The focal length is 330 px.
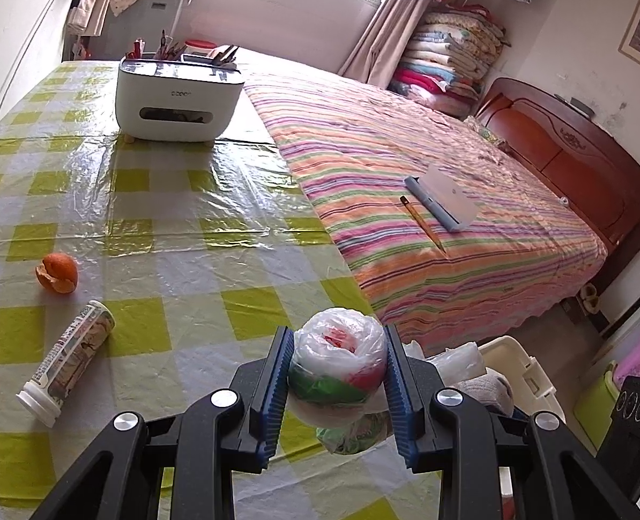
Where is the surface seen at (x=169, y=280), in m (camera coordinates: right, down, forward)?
(-0.143, 0.019, 0.290)

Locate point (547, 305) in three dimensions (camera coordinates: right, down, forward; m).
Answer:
(0.993, 0.204, 1.190)

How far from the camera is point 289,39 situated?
2.324 m

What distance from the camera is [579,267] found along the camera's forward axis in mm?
1080

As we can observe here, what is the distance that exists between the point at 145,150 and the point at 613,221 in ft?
7.643

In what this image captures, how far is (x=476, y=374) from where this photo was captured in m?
0.120

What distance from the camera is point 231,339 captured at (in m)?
0.272

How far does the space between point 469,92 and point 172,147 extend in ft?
8.827

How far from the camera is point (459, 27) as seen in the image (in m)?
2.043

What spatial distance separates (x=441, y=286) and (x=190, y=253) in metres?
0.392

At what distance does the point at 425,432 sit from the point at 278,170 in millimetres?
499

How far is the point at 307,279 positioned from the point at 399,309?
0.181 m

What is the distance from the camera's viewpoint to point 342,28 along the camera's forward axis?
238.8cm

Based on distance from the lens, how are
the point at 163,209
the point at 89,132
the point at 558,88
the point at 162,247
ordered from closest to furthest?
the point at 162,247 → the point at 163,209 → the point at 89,132 → the point at 558,88

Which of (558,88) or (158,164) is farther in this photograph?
(558,88)

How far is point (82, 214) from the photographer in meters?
0.299

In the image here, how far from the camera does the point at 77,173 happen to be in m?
0.338

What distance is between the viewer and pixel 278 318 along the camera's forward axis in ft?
1.013

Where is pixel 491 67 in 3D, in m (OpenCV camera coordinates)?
(1.495, -1.703, 2.259)

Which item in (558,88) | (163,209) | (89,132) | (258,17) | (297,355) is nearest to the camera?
(297,355)

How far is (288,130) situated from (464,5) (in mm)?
2751

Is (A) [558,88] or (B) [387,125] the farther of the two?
(A) [558,88]
